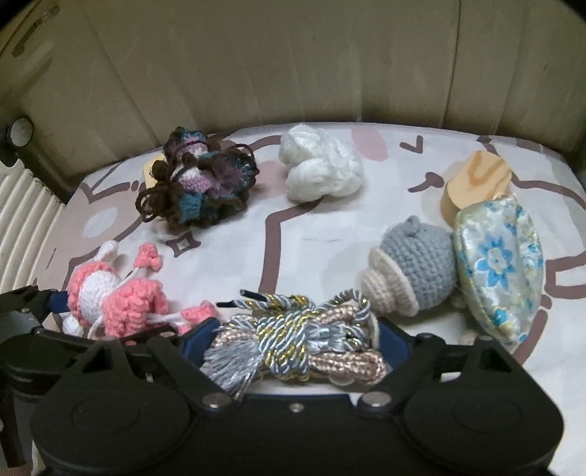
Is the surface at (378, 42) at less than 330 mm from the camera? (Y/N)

Y

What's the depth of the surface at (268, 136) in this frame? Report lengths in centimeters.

Maybe 24.6 cm.

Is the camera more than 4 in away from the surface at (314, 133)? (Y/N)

Y

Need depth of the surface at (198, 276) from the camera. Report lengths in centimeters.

18.0 cm, roughly.

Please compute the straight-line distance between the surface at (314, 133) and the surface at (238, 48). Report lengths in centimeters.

They're about 12.7 cm apart.

